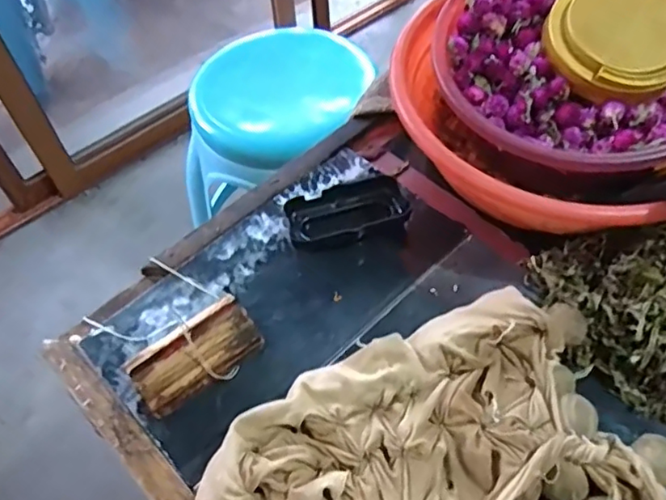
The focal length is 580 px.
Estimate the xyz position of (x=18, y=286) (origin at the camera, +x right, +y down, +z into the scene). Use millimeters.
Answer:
(-696, 80, 1280)

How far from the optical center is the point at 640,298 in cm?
42.9

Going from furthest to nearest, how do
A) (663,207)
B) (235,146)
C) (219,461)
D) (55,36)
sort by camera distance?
(55,36), (235,146), (663,207), (219,461)

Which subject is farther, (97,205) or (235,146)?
(97,205)

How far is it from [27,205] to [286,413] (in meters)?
1.23

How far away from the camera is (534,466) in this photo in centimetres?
36.6

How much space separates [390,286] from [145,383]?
210 mm

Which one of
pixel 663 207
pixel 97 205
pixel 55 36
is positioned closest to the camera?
pixel 663 207

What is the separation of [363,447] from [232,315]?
137 mm

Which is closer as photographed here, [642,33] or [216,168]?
[642,33]

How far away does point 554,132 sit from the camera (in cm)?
49.3

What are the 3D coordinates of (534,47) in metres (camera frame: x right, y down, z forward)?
(0.175, -0.176, 0.511)

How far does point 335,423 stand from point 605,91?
1.137 ft

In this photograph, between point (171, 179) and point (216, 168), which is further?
point (171, 179)

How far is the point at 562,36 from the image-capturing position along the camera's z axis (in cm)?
50.2

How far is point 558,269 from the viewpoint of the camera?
0.48m

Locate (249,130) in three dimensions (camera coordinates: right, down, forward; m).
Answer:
(-0.130, -0.184, 0.901)

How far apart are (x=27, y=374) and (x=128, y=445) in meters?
0.90

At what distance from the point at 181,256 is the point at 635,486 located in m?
0.38

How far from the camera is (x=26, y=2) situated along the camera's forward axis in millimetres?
1686

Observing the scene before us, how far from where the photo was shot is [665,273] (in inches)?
17.19

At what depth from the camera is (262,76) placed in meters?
0.95

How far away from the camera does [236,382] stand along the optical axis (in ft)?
1.49
